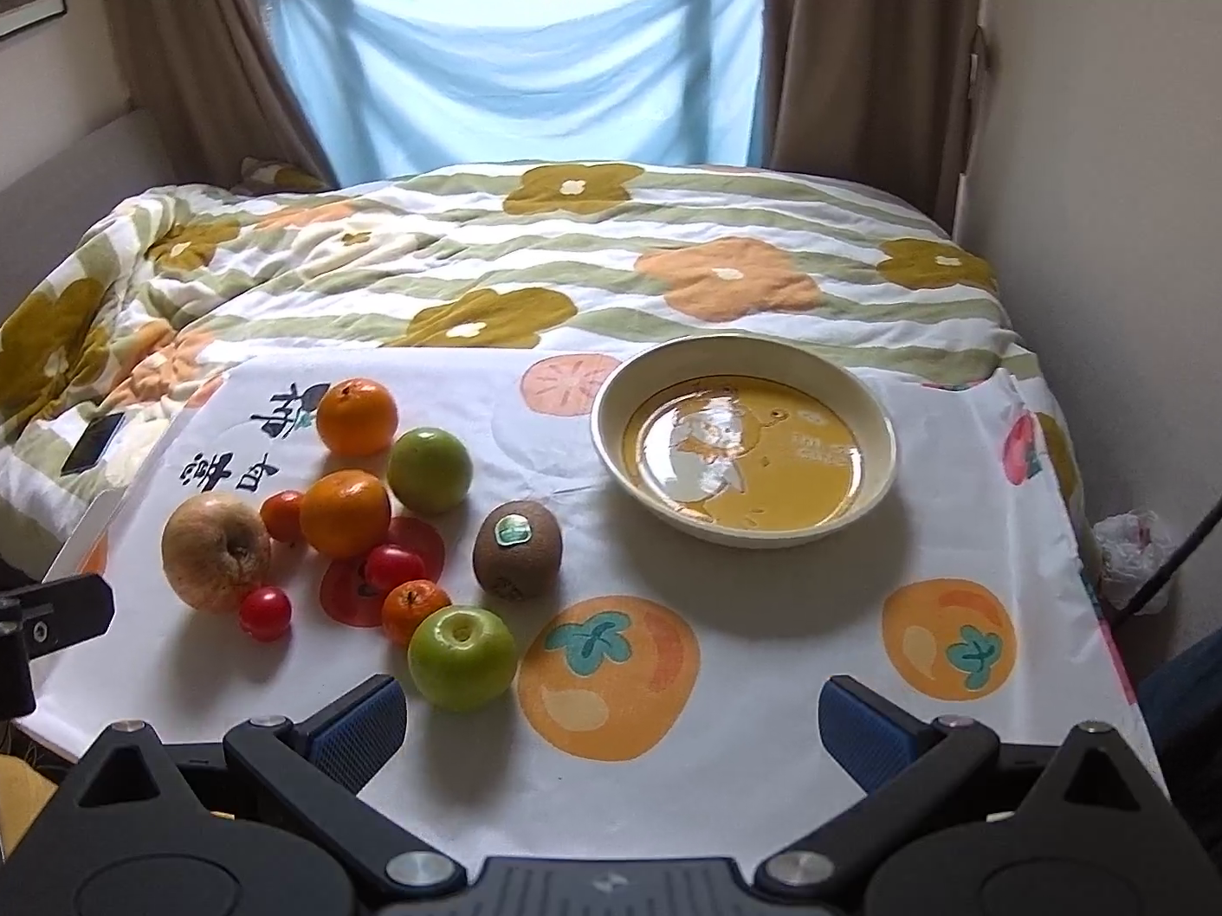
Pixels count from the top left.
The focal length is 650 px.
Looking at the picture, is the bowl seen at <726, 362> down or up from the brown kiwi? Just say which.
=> Up.
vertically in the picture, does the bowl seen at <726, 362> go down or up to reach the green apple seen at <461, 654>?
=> Down.
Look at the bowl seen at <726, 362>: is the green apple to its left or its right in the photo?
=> Left.
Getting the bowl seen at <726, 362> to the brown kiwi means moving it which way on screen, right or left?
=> Left.
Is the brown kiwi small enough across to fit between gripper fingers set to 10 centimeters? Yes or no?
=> Yes.
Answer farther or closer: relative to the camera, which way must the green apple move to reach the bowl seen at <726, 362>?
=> Farther.
